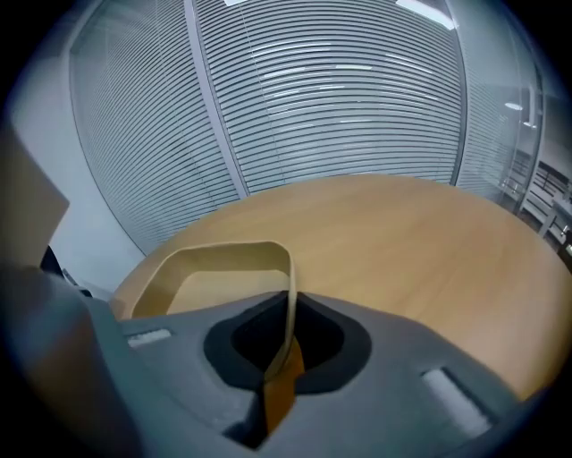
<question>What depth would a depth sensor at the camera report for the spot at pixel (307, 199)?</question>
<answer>Somewhere near 281 millimetres.</answer>
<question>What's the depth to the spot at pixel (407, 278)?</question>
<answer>It's about 110 millimetres away.</answer>
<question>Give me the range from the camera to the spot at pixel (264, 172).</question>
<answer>I'd say 508 millimetres.</answer>
